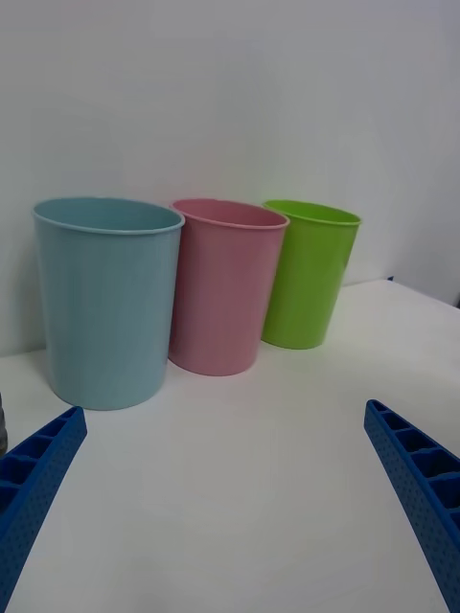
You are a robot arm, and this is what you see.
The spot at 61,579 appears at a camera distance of 272 mm.
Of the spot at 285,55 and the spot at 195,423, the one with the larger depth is the spot at 285,55.
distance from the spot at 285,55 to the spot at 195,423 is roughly 553 mm
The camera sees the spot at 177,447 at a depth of 409 mm.
